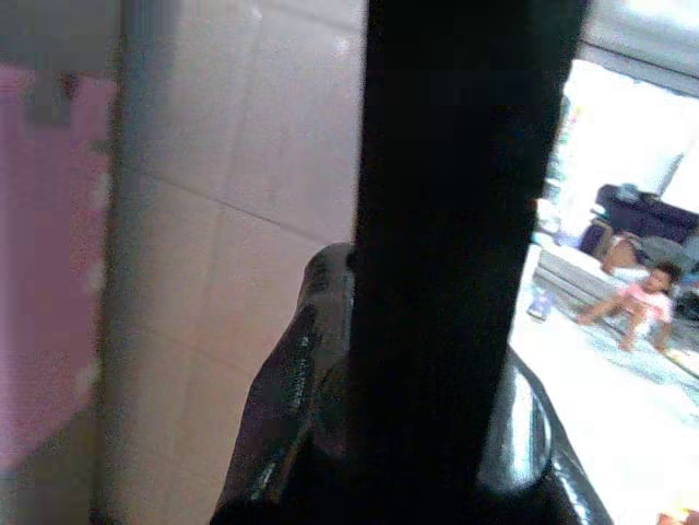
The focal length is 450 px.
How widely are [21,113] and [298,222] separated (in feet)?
0.890

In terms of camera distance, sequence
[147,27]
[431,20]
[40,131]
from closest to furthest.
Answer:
[431,20] → [40,131] → [147,27]

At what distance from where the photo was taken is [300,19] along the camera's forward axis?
439 millimetres

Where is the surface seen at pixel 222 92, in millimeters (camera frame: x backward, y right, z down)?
(-483, -146, -190)

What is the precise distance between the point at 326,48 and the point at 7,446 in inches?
20.51

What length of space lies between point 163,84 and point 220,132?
0.272 feet

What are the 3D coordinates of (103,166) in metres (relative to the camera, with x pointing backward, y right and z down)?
(-0.457, -0.263, -0.102)

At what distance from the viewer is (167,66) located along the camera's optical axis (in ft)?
1.595

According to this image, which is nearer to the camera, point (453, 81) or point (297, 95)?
point (453, 81)

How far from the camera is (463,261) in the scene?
0.052m

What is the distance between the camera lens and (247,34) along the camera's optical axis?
0.456 metres

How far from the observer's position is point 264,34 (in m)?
0.452

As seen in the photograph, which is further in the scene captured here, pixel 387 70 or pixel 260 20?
pixel 260 20

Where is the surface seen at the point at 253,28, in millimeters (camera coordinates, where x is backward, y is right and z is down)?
(-453, -104, -244)

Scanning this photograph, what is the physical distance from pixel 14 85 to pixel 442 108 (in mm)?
402

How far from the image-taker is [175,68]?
0.486 m

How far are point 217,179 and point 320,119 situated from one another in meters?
0.149

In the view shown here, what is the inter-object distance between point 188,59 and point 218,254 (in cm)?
22.8

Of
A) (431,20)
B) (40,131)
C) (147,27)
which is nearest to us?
(431,20)

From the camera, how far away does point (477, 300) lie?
5.3cm

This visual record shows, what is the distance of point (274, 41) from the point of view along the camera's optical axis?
0.452 metres

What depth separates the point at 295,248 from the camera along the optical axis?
1.734 ft

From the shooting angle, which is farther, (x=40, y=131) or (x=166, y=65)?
(x=166, y=65)
